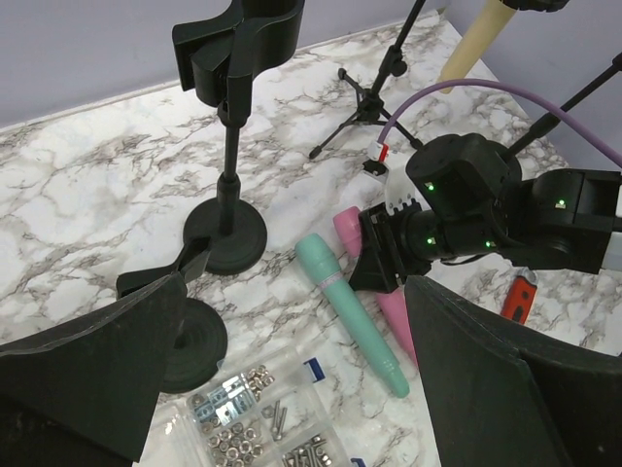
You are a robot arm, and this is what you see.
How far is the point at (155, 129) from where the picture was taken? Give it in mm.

554 mm

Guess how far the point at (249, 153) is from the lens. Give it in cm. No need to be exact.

57 cm

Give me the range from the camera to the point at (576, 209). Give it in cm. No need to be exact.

29 cm

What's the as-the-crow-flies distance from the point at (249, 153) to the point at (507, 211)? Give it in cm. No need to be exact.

37 cm

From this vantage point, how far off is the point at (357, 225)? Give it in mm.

501 mm

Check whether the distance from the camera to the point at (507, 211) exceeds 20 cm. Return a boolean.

true

